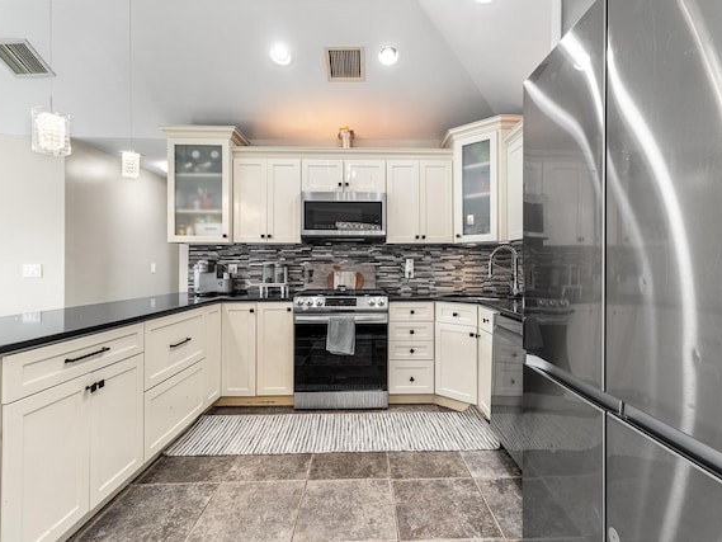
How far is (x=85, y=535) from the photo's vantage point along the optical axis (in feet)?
5.06

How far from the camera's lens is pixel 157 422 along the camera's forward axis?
2.00 metres

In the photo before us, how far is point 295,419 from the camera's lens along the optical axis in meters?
2.71

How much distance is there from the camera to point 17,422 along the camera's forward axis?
1196mm

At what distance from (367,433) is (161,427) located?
1265mm

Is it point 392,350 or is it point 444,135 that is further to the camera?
point 444,135

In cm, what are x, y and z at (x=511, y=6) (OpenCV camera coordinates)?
(97, -169, 223)

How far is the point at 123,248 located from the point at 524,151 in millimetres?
4577

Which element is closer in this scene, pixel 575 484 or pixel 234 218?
pixel 575 484

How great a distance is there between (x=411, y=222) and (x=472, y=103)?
4.05ft

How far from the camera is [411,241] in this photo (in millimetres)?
3249

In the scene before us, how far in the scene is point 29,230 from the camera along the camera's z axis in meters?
3.46

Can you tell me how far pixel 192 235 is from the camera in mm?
3204

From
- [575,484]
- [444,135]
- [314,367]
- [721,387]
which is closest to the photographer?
[721,387]

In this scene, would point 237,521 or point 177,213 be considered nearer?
point 237,521

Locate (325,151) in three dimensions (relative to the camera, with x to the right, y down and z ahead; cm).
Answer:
(-32, -109, 322)

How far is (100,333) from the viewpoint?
1562 millimetres

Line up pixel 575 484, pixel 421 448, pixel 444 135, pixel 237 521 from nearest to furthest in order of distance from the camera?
pixel 575 484, pixel 237 521, pixel 421 448, pixel 444 135

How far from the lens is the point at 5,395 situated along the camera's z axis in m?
1.17

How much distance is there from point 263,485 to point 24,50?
368cm

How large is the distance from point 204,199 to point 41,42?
1.72 m

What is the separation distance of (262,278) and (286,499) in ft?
7.02

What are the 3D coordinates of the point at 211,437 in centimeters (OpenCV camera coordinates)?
(-101, 113, 241)
